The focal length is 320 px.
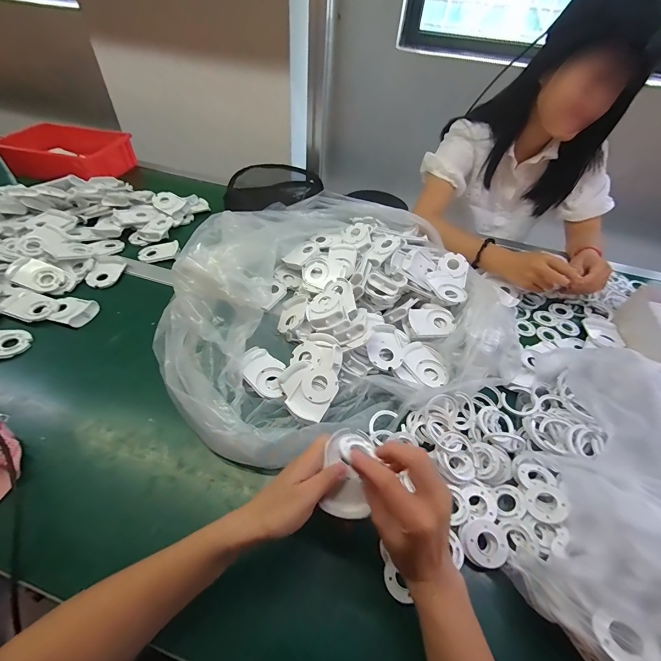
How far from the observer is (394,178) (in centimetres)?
159.7

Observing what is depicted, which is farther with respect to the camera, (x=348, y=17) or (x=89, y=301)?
(x=348, y=17)

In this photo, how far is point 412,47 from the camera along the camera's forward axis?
125.4cm

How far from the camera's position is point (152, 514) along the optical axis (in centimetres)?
36.9

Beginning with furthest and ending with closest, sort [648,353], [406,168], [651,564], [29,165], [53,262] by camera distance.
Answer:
1. [406,168]
2. [29,165]
3. [53,262]
4. [648,353]
5. [651,564]

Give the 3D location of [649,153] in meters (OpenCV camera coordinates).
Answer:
(1.728, -0.957, 1.752)

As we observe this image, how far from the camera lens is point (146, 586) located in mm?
272

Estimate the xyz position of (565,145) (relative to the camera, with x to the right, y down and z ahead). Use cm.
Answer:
(55.2, -43.5, 76.1)

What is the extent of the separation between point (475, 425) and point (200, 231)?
0.62m

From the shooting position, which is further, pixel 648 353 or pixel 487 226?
pixel 487 226

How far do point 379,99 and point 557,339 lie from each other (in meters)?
1.29

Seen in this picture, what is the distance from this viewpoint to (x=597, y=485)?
13.47 inches

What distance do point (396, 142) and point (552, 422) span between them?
56.96 inches

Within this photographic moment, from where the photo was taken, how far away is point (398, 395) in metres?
0.47

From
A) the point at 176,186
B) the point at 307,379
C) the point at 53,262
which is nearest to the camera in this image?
the point at 307,379

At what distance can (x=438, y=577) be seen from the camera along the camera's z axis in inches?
11.20

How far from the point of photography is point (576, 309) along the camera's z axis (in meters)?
0.68

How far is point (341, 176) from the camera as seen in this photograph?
1.61m

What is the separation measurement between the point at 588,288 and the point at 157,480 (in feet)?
2.60

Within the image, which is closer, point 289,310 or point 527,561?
point 527,561

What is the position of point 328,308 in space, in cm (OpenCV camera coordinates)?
(-0.4, -3.8, 55.5)

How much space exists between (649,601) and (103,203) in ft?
3.51

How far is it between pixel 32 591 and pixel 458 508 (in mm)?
456
